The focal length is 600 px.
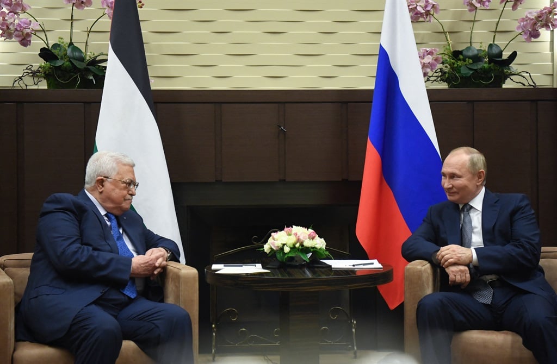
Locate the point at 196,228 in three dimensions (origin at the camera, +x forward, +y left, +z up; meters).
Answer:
(4.28, 0.59, -0.34)

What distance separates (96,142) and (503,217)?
238cm

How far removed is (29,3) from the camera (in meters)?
4.47

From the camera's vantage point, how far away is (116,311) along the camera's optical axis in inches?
110

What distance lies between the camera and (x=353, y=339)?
4188 millimetres

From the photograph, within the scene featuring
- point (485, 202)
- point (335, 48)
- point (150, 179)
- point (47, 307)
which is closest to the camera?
point (47, 307)

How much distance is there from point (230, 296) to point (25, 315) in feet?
6.41

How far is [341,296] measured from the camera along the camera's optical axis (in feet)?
14.5

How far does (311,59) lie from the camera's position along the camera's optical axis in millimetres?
4582

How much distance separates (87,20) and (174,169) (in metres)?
1.40

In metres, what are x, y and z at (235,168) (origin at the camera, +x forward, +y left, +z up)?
(4.11, 0.29, 0.10)

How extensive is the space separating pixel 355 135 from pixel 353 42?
0.89 meters

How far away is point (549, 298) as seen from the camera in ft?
9.47

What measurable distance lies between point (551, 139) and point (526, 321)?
189 centimetres

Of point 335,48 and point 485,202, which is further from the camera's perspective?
point 335,48

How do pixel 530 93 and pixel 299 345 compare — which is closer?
pixel 299 345

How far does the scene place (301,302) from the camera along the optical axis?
2.87m

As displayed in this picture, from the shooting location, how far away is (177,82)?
455cm

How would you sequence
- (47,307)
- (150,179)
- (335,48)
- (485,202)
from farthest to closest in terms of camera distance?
(335,48)
(150,179)
(485,202)
(47,307)

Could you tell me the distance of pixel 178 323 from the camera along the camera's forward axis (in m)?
2.72

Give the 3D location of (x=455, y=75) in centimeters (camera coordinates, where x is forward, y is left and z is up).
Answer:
(424, -125, 75)

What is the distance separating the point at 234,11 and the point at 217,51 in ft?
1.11

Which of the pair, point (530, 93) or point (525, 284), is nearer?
point (525, 284)
